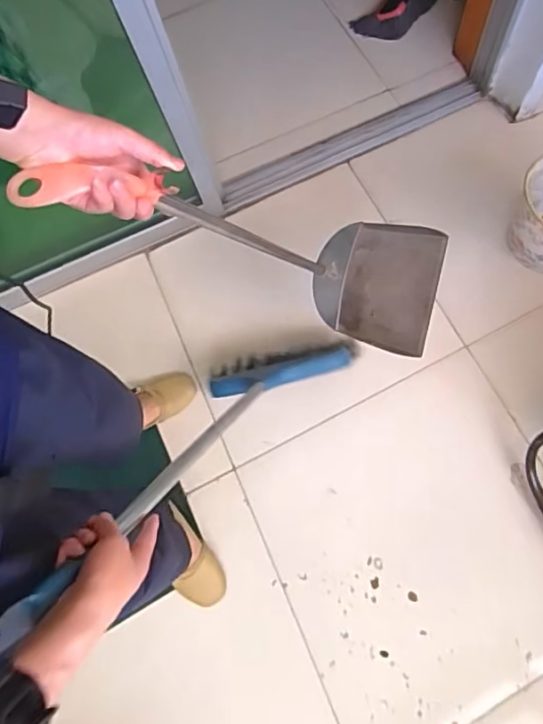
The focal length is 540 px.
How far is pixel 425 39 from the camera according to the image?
155.8 centimetres

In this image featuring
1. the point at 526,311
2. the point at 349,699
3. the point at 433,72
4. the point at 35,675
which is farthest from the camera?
the point at 433,72

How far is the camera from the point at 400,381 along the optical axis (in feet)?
4.360

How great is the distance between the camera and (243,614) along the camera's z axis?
1.274m

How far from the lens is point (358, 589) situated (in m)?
1.248

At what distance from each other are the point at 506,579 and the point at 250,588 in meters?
0.535

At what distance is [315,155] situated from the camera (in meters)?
1.467

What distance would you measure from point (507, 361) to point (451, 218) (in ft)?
1.358

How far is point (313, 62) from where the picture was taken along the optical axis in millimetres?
1572

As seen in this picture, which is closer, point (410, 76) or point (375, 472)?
point (375, 472)

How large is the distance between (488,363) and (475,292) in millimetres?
186

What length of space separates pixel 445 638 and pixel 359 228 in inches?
33.52

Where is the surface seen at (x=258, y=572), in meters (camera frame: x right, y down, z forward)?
(-0.017, 0.432, 1.283)

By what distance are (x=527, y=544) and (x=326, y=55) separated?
4.753 ft

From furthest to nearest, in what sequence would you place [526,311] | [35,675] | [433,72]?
[433,72]
[526,311]
[35,675]

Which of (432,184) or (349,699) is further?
(432,184)

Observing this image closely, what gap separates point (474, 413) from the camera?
51.16 inches

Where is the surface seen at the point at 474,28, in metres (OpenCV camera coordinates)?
(0.625, -1.023, 1.464)

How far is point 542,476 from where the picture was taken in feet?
4.029

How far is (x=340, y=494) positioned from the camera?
1301 millimetres

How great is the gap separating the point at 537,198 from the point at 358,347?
53.1cm

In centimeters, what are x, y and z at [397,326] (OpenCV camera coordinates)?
(25.0, -7.4, 105.3)

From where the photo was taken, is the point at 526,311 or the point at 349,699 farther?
the point at 526,311
